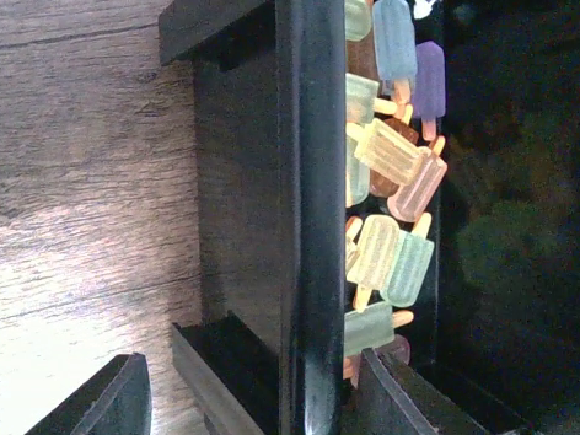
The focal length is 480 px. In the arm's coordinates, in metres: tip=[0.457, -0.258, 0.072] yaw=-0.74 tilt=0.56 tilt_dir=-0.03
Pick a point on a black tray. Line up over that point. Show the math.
Black tray: at (302, 154)
Going straight down, the gripper lands at: (255, 381)
Offset right in the image ≈ 0.001 m
Offset up in the image ≈ 0.044 m
Image right, in the arm's axes = (cos(yaw), sin(yaw)) = (cos(-0.74), sin(-0.74)) = (0.738, -0.674)
Image up, in the arm's axes = (-sin(yaw), cos(yaw)) = (0.674, 0.738)
Move = offset right × image right + offset up × image up = 0.001 × (0.738, -0.674) + 0.044 × (0.674, 0.738) = (0.030, 0.032) m
Target = tip + move = (0.457, -0.258) + (0.030, 0.032) = (0.487, -0.226) m
Length of the move = √(0.030² + 0.032²) = 0.044 m
Lined up before the move (within 0.02 m)? 0.044 ≥ 0.02, so no
